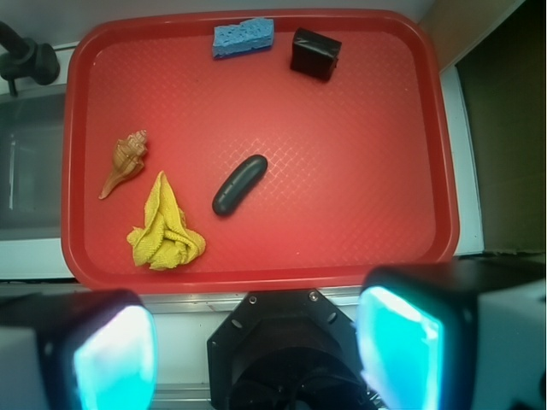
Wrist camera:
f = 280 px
camera-to-seashell at column 126, row 163 distance: 28.0cm
the black box at column 315, row 54 depth from viewpoint: 26.9cm
the red tray at column 377, row 171 distance from lens: 29.7cm
pixel column 242, row 116 camera range: 29.9cm
the blue sponge at column 244, row 38 depth value: 28.8cm
